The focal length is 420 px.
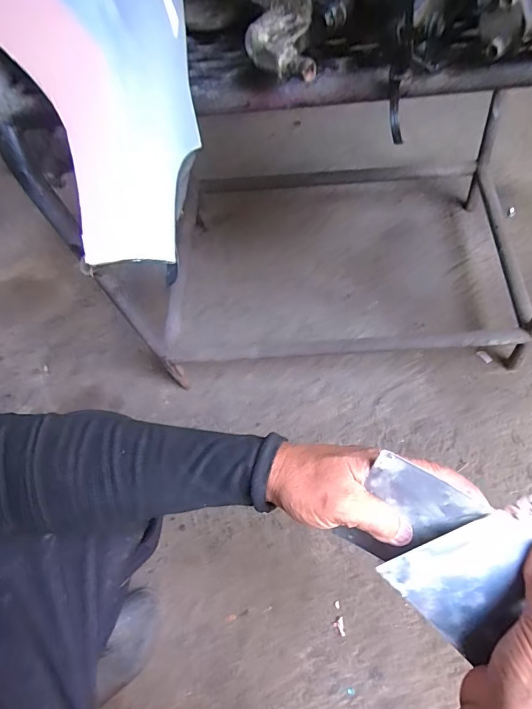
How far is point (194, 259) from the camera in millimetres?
1034

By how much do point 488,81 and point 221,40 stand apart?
0.846 feet

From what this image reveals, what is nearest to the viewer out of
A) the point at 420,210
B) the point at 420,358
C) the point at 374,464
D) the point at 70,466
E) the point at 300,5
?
the point at 374,464

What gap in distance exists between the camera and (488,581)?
23.9 centimetres

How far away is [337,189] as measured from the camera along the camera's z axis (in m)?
1.046

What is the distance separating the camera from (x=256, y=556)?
0.615 meters

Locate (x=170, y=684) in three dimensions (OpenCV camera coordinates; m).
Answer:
(-0.132, 0.461, 0.536)

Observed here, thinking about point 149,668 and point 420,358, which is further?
point 420,358

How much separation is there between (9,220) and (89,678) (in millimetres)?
1201

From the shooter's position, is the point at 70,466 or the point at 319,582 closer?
the point at 70,466

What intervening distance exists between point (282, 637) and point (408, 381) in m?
0.472

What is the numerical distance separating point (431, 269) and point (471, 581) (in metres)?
0.773

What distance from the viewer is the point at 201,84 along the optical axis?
1.439 ft

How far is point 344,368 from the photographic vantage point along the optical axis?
78.1 cm

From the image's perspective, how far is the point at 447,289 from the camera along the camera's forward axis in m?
0.853

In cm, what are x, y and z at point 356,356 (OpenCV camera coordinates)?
(17.8, 1.0, 78.8)

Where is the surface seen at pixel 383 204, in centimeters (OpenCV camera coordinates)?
(29.1, -35.0, 104.3)

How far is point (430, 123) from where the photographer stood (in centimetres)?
112.9

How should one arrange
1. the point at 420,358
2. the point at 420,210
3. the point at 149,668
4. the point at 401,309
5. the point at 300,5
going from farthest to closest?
the point at 420,210, the point at 401,309, the point at 420,358, the point at 149,668, the point at 300,5

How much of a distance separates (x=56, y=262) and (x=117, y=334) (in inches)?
12.16

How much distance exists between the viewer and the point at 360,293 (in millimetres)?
901

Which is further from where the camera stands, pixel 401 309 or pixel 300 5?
pixel 401 309

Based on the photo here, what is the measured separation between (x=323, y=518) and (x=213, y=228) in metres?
0.938
